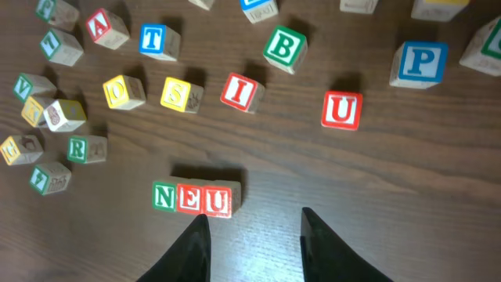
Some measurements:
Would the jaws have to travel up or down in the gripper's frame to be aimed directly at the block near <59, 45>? up
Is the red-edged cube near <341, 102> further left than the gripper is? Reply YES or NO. NO.
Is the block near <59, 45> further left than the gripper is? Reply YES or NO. YES.
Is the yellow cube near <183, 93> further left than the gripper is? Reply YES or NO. YES.
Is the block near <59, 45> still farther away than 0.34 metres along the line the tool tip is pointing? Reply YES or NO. NO.
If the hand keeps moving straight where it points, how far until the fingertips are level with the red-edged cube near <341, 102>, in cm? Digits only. 13.6
